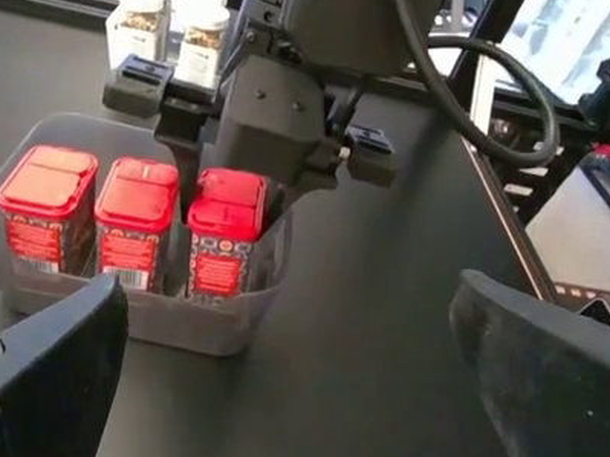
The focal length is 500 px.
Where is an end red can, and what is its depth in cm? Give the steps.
Location: (227, 210)
Edge pixels: (192, 232), (257, 239)
Size in the image = √((257 − 192)² + (239 − 232)²) = 65 px
Actual size ≈ 4.3 cm
Depth = focal length × actual size ÷ size in the image = 500 × 4.3 ÷ 65 = 33.1 cm
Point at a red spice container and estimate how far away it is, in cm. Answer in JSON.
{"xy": [46, 193], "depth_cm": 30.7}
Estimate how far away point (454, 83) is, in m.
0.730
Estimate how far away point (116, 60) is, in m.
0.544
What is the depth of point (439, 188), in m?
0.570
